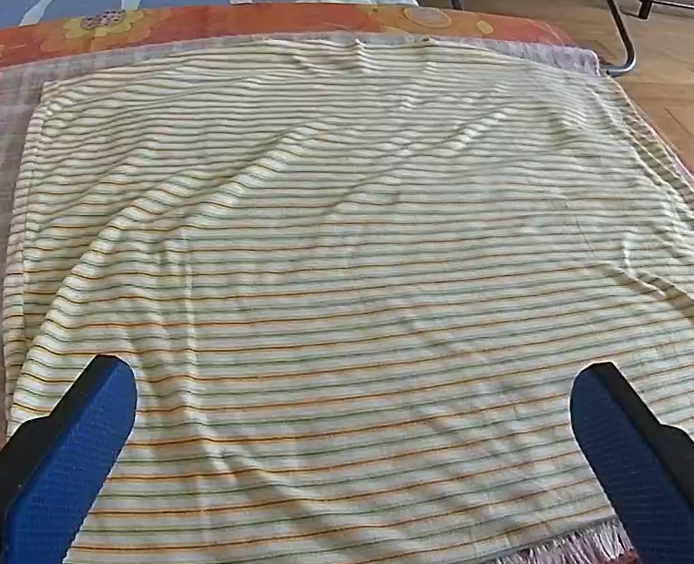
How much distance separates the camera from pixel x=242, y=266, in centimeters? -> About 34.3cm
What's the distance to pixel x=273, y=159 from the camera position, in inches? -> About 15.8in
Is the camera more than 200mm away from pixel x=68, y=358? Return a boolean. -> True
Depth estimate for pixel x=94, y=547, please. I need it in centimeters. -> About 23.0cm
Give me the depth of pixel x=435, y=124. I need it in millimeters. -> About 460mm
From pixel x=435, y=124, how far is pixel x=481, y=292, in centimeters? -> About 17.8cm
